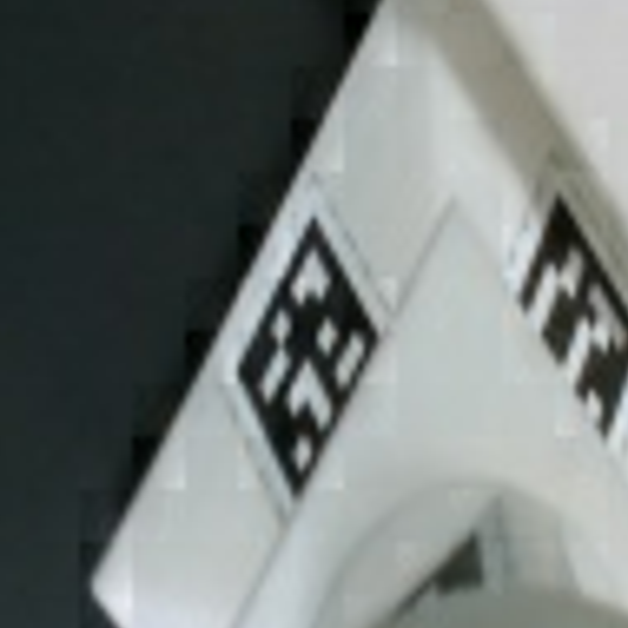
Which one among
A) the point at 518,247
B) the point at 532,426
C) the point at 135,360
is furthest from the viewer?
the point at 135,360

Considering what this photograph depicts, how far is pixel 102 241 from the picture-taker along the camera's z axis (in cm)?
18.8

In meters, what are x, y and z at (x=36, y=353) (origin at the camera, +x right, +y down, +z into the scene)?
(-0.048, 0.004, 0.191)

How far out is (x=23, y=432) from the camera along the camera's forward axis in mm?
192

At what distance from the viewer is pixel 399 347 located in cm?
12.2

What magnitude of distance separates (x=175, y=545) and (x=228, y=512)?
1.0 centimetres

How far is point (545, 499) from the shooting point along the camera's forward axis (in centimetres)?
12.2

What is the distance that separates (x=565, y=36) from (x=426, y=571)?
0.180 ft

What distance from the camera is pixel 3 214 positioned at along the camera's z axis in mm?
189

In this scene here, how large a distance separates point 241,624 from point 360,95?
0.206 ft

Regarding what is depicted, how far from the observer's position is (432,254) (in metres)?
0.122

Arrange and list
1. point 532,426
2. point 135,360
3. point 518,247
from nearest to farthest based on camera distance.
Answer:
1. point 532,426
2. point 518,247
3. point 135,360

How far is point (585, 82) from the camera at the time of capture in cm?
15.0

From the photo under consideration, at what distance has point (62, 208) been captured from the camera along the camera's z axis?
7.42 inches

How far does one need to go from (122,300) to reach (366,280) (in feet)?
0.156

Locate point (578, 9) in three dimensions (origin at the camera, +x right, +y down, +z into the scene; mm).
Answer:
(38, -25, 149)

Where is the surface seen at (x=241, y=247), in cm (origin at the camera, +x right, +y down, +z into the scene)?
(-1.3, -0.6, 18.7)

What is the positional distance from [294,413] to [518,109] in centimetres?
4.6

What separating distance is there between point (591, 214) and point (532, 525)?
6.2 centimetres

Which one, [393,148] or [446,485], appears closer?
[446,485]

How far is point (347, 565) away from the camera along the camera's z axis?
0.408ft

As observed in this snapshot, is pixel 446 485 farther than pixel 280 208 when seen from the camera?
No

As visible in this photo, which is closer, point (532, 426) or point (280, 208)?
point (532, 426)
